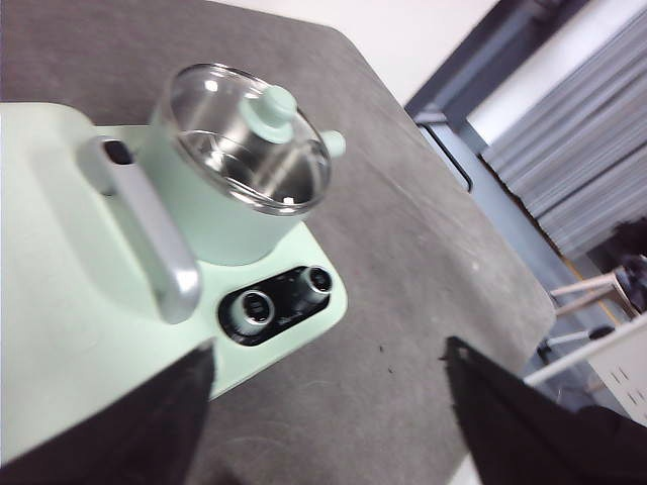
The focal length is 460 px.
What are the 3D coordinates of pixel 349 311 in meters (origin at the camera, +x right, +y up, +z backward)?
(0.022, -0.083, -0.554)

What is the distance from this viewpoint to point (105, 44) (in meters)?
0.563

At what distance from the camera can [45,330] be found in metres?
0.266

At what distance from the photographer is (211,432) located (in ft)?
1.240

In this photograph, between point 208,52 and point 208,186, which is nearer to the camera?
point 208,186

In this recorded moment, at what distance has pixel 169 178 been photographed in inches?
13.64

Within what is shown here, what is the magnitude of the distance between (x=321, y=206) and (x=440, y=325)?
23.6 cm

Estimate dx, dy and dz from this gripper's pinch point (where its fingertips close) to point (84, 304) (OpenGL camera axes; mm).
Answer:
(-154, -9, -163)

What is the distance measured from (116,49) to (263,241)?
1.184ft

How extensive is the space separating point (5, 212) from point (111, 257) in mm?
67

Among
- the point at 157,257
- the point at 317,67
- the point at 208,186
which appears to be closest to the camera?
the point at 157,257

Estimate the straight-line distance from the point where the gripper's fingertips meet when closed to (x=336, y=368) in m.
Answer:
0.384

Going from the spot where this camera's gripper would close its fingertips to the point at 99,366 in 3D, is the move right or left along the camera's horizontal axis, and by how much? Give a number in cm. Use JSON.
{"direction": "left", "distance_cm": 13.8}

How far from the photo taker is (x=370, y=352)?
1.762 ft

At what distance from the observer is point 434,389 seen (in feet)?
1.852

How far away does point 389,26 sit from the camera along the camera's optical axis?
3.967 ft

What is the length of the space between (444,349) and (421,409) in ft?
0.369

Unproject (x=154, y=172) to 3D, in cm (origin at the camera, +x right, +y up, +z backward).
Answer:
(-13.7, 5.5, -35.7)

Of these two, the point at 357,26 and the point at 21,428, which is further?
the point at 357,26

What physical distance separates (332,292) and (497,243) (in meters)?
0.558

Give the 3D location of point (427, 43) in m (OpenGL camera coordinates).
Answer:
(0.298, 0.619, -1.433)

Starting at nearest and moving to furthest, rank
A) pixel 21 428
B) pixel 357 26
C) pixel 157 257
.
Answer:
pixel 21 428, pixel 157 257, pixel 357 26

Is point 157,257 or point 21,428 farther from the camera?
point 157,257

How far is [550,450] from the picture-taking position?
7.3cm

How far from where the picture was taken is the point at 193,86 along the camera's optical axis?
0.384m

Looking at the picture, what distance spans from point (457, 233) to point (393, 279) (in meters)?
0.249

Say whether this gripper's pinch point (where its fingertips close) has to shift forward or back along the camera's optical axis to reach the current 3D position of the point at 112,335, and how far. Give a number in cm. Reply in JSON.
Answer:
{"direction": "forward", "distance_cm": 16.3}
